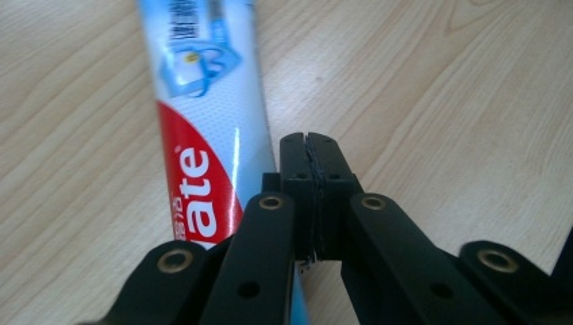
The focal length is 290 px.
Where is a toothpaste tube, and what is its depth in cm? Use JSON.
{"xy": [199, 30], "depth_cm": 11.2}
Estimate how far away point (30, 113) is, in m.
0.128
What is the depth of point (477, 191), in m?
0.137
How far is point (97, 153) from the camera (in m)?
0.126
